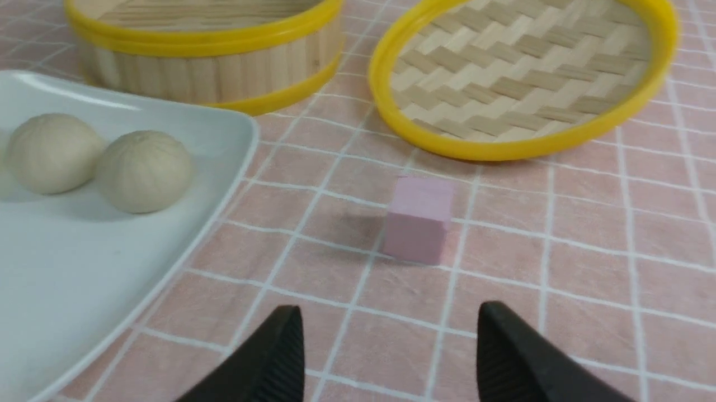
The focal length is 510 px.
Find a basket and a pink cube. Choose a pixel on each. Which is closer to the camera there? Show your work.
Basket: pixel (207, 61), depth ≈ 36.0 cm
Pink cube: pixel (419, 217), depth ≈ 26.9 cm
Comparison: 26.9 < 36.0
Answer: pink cube
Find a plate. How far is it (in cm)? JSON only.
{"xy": [56, 291], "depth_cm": 26.5}
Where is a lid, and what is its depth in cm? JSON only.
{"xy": [521, 148], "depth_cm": 33.8}
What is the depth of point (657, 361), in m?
0.247
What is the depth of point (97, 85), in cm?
39.9
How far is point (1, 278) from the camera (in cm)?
27.0
